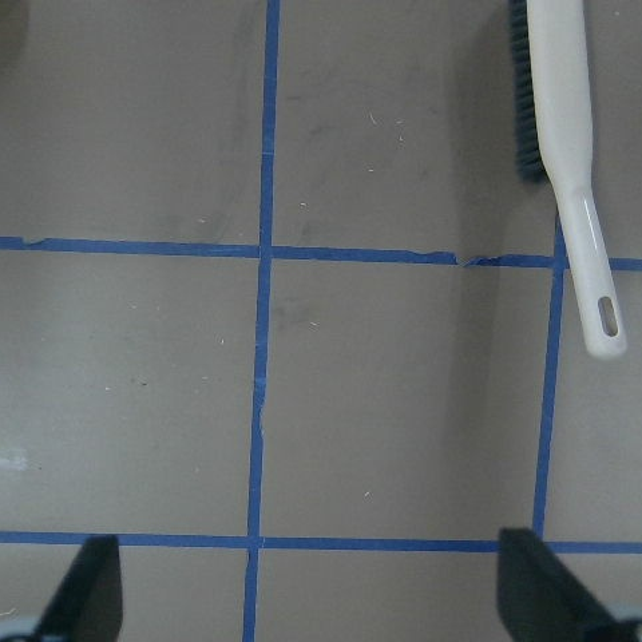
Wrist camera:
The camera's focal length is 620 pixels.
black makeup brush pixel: Black makeup brush not visible
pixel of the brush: x=570, y=149
